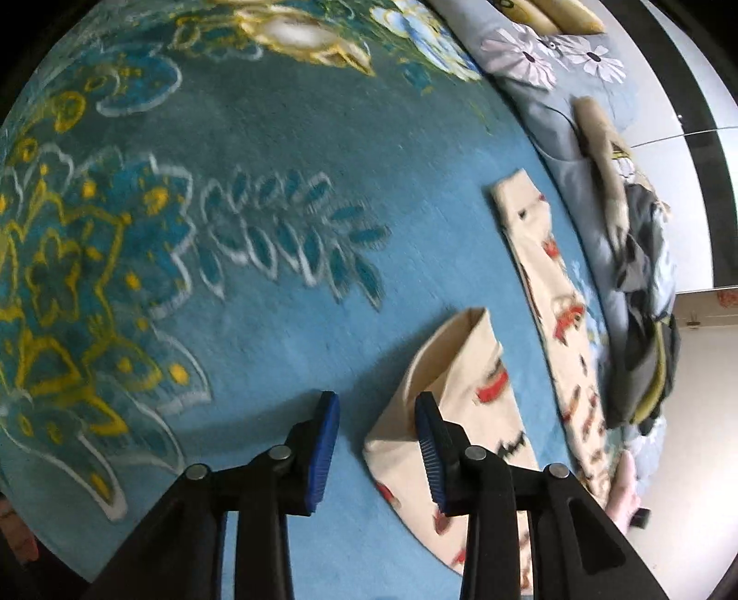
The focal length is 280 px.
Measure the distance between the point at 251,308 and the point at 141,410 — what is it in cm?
6.3

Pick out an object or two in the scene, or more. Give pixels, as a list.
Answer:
- grey flowered quilt (544,79)

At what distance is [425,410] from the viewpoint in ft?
0.340

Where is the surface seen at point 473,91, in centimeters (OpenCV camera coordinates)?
(11.1, -26.0, 22.4)

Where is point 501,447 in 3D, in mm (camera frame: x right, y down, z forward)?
(97, 94, 186)

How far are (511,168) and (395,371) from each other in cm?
24.3

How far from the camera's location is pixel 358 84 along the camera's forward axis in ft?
0.479

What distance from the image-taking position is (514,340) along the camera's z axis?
20.3cm

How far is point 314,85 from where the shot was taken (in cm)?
12.8

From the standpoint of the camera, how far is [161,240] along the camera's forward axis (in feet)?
0.284

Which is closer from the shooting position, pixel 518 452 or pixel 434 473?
pixel 434 473

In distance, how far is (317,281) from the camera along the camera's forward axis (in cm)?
12.3

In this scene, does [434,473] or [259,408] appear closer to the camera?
[434,473]

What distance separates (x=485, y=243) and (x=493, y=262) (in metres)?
0.015

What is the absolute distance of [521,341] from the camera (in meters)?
0.208

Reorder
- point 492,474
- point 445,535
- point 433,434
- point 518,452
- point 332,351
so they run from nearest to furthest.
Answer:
point 492,474
point 433,434
point 332,351
point 445,535
point 518,452

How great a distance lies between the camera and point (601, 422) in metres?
0.343

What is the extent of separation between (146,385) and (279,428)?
2.30 inches
